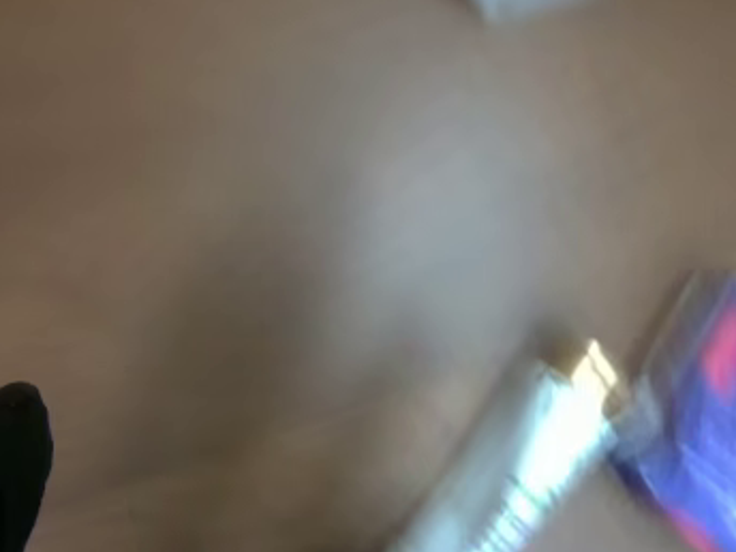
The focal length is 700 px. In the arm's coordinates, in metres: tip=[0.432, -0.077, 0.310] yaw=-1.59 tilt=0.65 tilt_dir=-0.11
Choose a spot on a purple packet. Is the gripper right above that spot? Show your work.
Purple packet: pixel (732, 356)
Going straight down, the gripper lands at: (360, 339)
Error right in the picture ≈ 0.188 m
Error up in the picture ≈ -0.004 m
Picture right, in the arm's axes = (cos(yaw), sin(yaw)) = (cos(-1.59), sin(-1.59)) = (-0.019, -1.000)
Picture up, in the arm's axes = (-sin(yaw), cos(yaw)) = (1.000, -0.019)
Move = error right × picture right + error up × picture up = 0.188 × (-0.019, -1.000) + (-0.004) × (1.000, -0.019) = (-0.008, -0.188) m
New position = tip + move = (0.432, -0.077) + (-0.008, -0.188) = (0.424, -0.265) m
Length of the move = √((-0.008)² + (-0.188)²) = 0.188 m
Lined up (within 0.02 m)? 0.188 ≥ 0.02, so no
